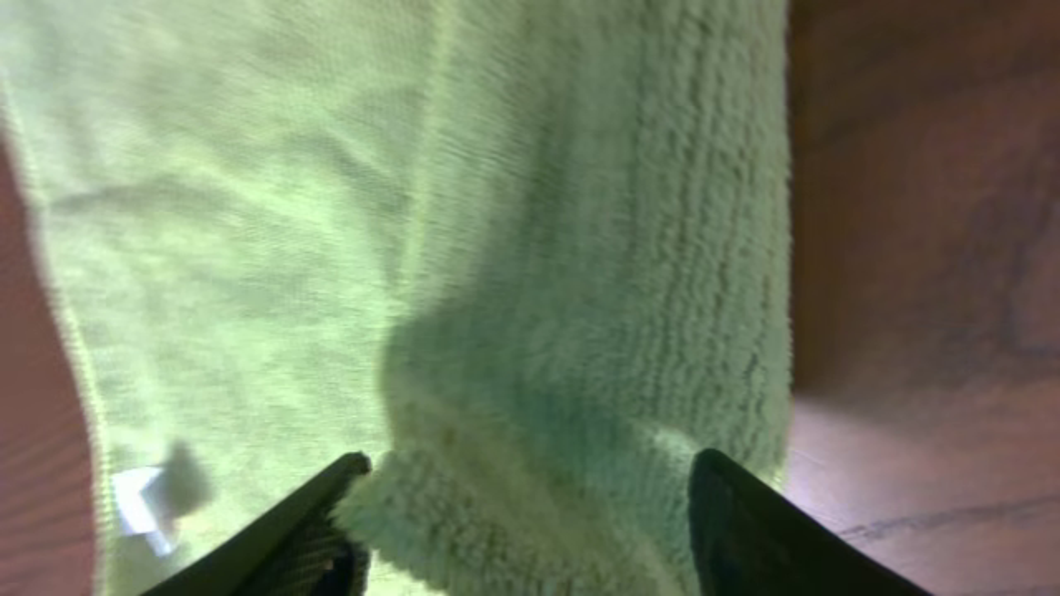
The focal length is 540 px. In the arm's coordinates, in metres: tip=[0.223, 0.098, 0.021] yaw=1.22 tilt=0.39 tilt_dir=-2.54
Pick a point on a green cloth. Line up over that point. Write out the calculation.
Green cloth: at (409, 212)
Spot straight below the gripper: (559, 436)
Error right in the image ≈ -0.039 m
Error up in the image ≈ 0.046 m
Image right, in the arm's axes = (cos(yaw), sin(yaw)) = (cos(1.22), sin(1.22)) = (0.344, 0.939)
Image up, in the arm's axes = (-sin(yaw), cos(yaw)) = (-0.939, 0.344)
Move = error right · image right + error up · image up = -0.039 · (0.344, 0.939) + 0.046 · (-0.939, 0.344) = (-0.057, -0.021) m
Goal = tip + move = (0.223, 0.098) + (-0.057, -0.021) = (0.166, 0.077) m
Distance to move = √((-0.057)² + (-0.021)²) = 0.061 m
Lined up already (within 0.02 m)? 0.061 ≥ 0.02, so no
